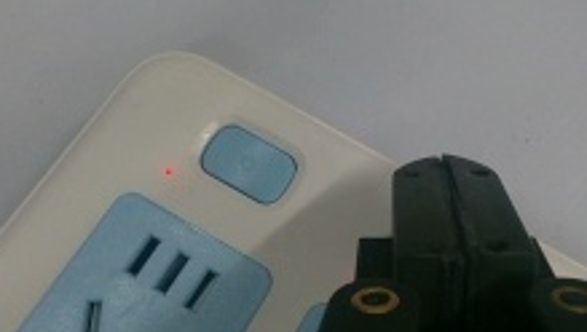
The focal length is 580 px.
Give the pixel coordinates of the blue button. (250, 161)
What's the straight distance from the spot at pixel (328, 22) over to the small red light at (170, 170)? In centimeters, please. Number only. 6.7
